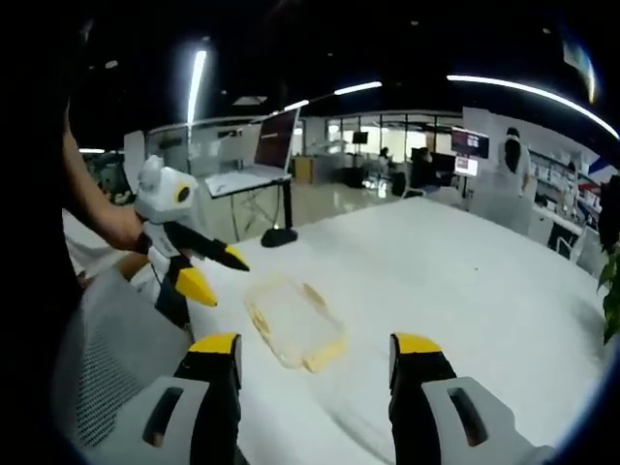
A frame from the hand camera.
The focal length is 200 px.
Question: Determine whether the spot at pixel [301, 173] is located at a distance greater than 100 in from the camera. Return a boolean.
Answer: true

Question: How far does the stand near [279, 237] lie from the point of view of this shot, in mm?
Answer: It's about 538 mm away.

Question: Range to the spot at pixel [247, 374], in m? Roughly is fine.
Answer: It's about 0.21 m away.

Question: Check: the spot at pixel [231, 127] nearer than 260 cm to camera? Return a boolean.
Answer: false

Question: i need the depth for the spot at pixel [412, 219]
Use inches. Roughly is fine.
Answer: I'd estimate 29 in.

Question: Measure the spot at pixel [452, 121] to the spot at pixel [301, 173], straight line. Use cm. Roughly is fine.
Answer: 416 cm or so.

